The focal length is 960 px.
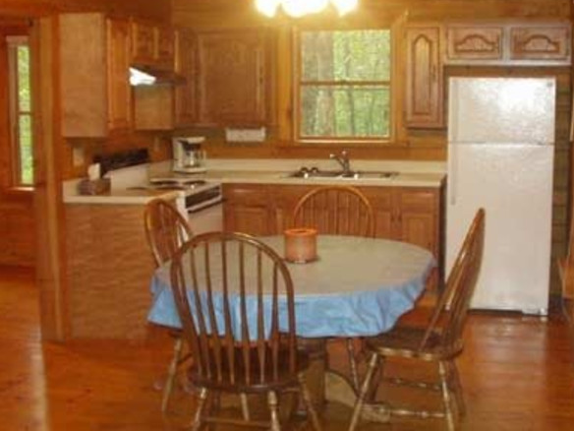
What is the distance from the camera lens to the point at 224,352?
3.48 m

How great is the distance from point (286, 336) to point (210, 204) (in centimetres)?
261

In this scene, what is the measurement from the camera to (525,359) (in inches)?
196

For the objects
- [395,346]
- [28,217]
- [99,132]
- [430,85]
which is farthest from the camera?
[28,217]

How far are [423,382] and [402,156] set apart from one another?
2.43 meters

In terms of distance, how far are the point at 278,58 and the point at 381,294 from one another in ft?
11.8

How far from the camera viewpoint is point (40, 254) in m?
5.38

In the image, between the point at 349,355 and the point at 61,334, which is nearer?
the point at 349,355

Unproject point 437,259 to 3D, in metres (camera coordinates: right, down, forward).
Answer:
(0.97, 0.28, 6.17)

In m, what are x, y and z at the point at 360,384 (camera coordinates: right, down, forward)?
(0.32, 0.75, 4.23)

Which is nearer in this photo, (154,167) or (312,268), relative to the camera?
(312,268)

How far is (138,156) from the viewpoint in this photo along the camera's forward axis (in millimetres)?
6328

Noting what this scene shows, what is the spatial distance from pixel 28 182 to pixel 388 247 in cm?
438

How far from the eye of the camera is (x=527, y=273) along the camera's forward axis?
598cm

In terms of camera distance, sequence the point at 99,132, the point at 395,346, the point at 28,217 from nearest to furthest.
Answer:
the point at 395,346 → the point at 99,132 → the point at 28,217

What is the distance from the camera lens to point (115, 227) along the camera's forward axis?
5.28 meters

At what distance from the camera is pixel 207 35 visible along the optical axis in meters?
6.71

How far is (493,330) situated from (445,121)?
148cm

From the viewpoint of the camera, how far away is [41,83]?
17.2 feet

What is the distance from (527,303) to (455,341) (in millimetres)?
2393

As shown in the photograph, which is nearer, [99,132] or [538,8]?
[99,132]

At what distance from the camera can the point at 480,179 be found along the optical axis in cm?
596

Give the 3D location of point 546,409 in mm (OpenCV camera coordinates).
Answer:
(1134, 847, 4184)
